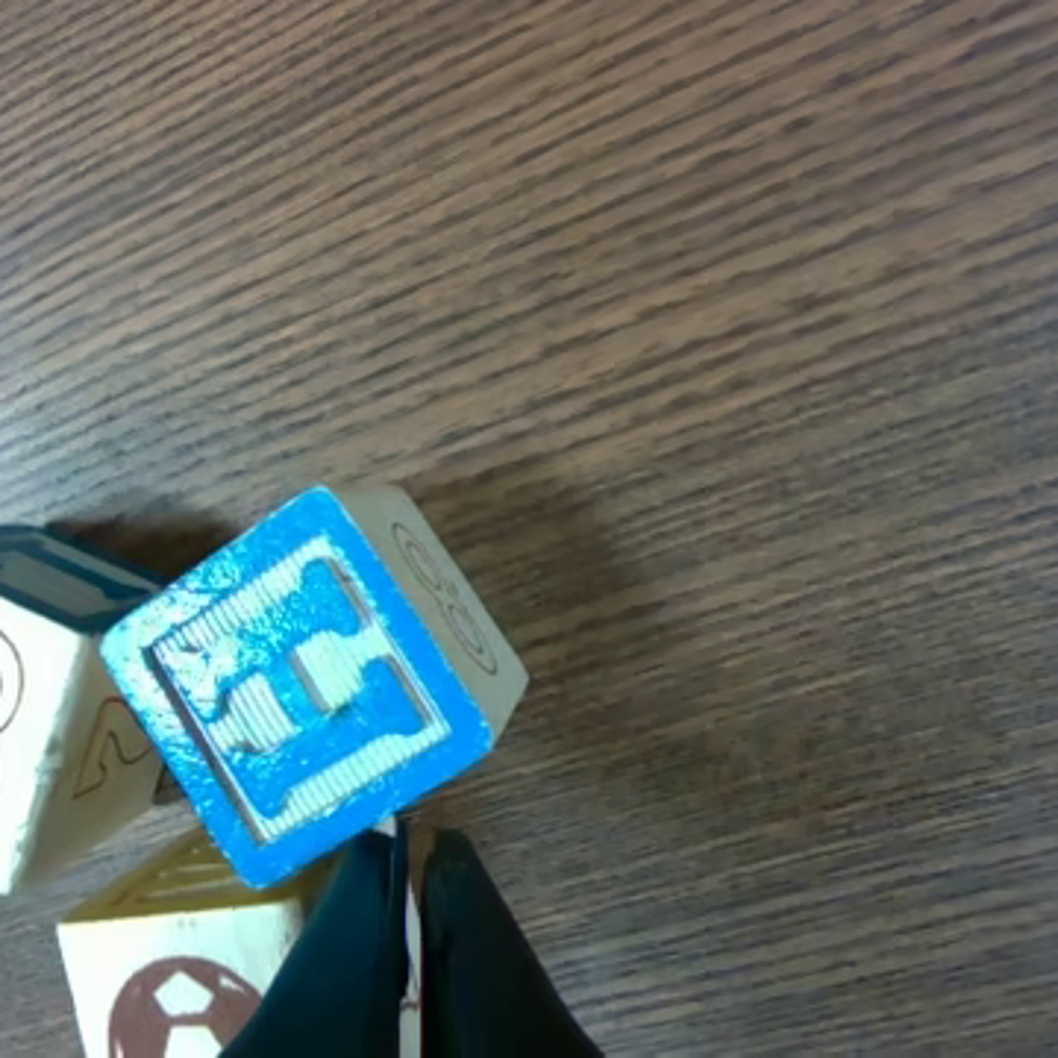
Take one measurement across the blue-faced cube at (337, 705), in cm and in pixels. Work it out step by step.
Real span ≈ 2.9 cm
Endpoints: (232, 543), (402, 804)
Apparent span = sqrt((402 - 232)^2 + (804 - 543)^2) = 311 px
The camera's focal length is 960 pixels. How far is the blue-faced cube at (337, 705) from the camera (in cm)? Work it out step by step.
Depth = focal length * real span / apparent span = 960 * 2.9 / 311 = 9.0 cm
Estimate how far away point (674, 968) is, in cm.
11.2
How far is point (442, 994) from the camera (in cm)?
6.4
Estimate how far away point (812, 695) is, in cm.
10.8
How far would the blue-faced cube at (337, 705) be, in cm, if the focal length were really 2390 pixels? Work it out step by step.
Depth = focal length * real span / apparent span = 2390 * 2.9 / 311 = 22.3 cm
